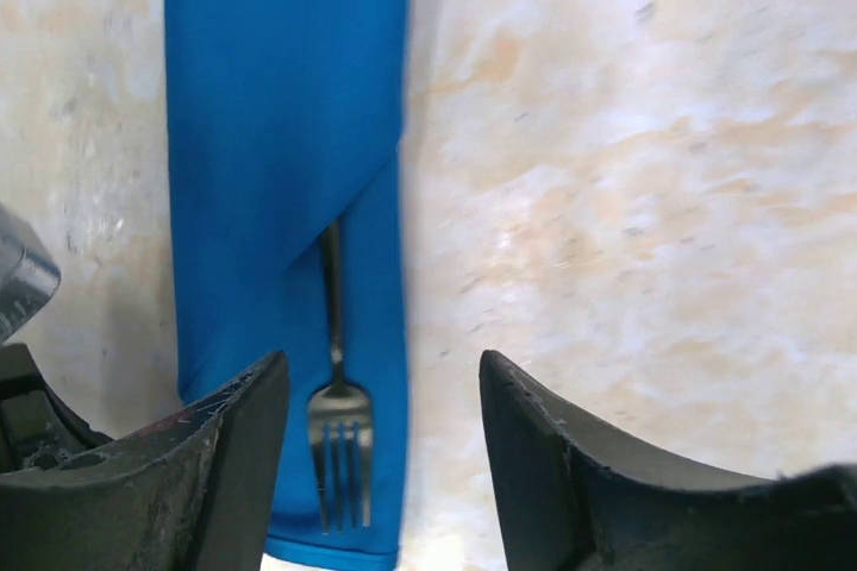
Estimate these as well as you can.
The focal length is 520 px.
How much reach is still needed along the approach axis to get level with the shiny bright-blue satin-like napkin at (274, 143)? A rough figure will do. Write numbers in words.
Seven centimetres.
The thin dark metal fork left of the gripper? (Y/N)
Y.
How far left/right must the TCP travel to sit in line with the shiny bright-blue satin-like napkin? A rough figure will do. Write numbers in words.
Left four centimetres.
